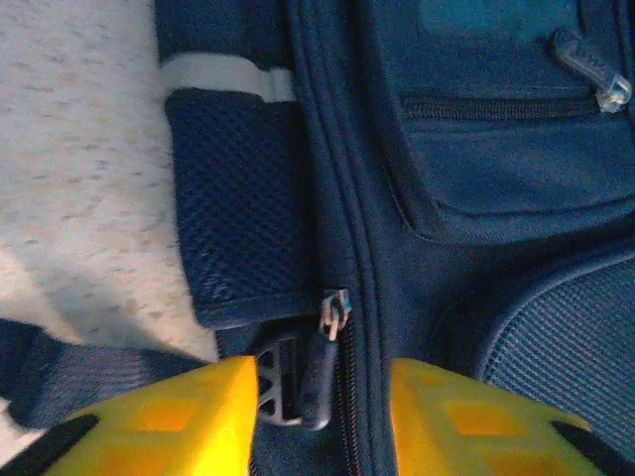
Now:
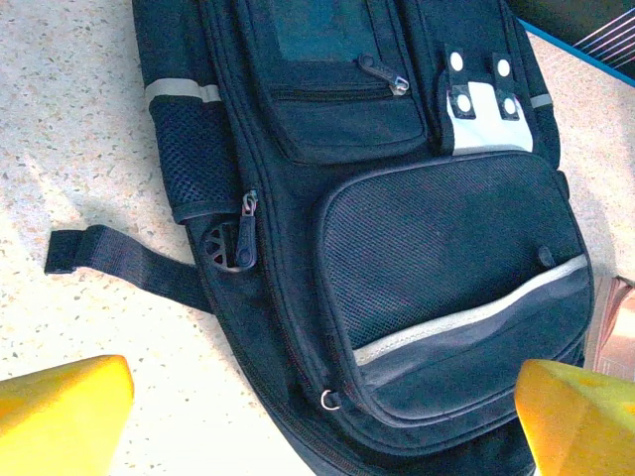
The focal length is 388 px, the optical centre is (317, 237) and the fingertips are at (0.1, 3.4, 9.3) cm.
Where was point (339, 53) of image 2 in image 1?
[518, 23]
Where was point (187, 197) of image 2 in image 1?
[219, 292]
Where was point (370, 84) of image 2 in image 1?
[566, 90]
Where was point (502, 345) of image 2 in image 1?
out of view
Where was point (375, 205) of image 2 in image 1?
[575, 342]
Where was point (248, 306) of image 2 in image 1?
out of view
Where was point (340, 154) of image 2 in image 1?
[507, 228]
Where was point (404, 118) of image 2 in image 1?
[615, 157]
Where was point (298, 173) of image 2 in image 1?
[424, 255]
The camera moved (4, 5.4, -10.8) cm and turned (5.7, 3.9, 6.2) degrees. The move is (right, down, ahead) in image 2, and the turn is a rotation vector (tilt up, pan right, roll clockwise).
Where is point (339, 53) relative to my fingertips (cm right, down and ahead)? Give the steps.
In image 1: (518, 23)
Lens distortion: small
Corrected for the turn = (518, 23) rotated by (-5.7, -3.9, -6.2) degrees = (457, 59)
Shift in x = 457 − 339 = 118 px
Pixels from centre = 457 − 317 = 140 px
Depth = (focal length × move right − pixels from centre × move ahead) / shift = (388 × 4 − 140 × (-10.8)) / 118 = (1552 − (-1512)) / 118 = 3064 / 118 = 26.0 cm
Right of the camera = (x − centre x) × depth / focal length = (339 − 317) × 26.0 / 388 = 1.5 cm
Down from the camera = (y − centre y) × depth / focal length = (53 − 237) × 26.0 / 388 = -12.3 cm
From the fingertips = (right, down, depth) − fingertips = (1.5, -12.3, 26.0) − (0.1, 3.4, 9.3) = (1.4, -15.7, 16.7) cm
Is that point where the fingertips would close? no
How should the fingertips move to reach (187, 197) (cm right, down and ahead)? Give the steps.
In image 1: (219, 292)
Lens distortion: small
Corrected for the turn = (219, 292) rotated by (-5.7, -3.9, -6.2) degrees = (197, 346)
Shift in y = 346 − 197 = 149 px
Pixels from centre = 346 − 237 = 109 px
Depth = (focal length × move down − pixels from centre × move ahead) / shift = (388 × 5.4 − 109 × (-10.8)) / 149 = (2095.2 − (-1177.2)) / 149 = 3272.4 / 149 = 22.0 cm
Right of the camera = (x − centre x) × depth / focal length = (187 − 317) × 22.0 / 388 = -7.4 cm
Down from the camera = (y − centre y) × depth / focal length = (197 − 237) × 22.0 / 388 = -2.3 cm
From the fingertips = (right, down, depth) − fingertips = (-7.4, -2.3, 22.0) − (0.1, 3.4, 9.3) = (-7.5, -5.7, 12.7) cm
Is that point where the fingertips would close? no
